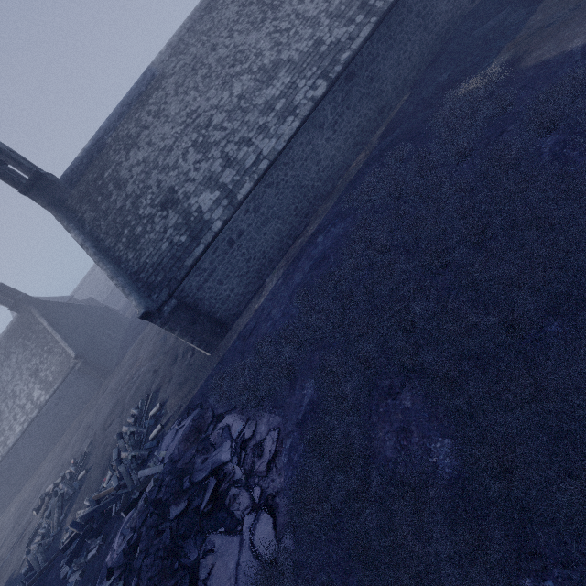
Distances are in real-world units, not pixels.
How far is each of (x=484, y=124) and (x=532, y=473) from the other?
26.6 feet

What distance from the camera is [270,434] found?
7098mm

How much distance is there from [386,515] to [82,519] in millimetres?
12564

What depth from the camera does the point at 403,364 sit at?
5578 millimetres

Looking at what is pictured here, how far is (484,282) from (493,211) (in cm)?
185

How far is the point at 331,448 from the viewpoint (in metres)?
5.45

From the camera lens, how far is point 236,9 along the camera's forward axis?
1401 centimetres

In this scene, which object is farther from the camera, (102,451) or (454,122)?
(102,451)

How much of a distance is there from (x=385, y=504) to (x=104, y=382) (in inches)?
1151

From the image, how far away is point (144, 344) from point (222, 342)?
14180 mm

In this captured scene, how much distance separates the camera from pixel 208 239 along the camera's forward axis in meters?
11.5

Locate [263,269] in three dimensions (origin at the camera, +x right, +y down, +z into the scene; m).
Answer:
(-1.30, -1.02, 12.80)

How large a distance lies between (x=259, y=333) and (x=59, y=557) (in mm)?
12803

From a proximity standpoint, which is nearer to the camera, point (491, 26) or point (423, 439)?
point (423, 439)

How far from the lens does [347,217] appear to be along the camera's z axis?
417 inches

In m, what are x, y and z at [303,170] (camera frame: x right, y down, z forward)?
(0.44, -5.14, 12.32)

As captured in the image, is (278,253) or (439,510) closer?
(439,510)

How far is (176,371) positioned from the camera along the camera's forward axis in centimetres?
1454

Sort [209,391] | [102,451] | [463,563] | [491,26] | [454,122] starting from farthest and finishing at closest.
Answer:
[102,451], [491,26], [209,391], [454,122], [463,563]

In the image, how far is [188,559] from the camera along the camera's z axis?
6117mm

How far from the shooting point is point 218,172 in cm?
1205

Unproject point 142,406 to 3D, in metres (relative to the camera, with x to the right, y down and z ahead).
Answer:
(-7.60, 5.75, 14.79)

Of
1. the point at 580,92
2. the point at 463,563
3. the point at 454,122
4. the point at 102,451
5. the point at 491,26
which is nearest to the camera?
the point at 463,563
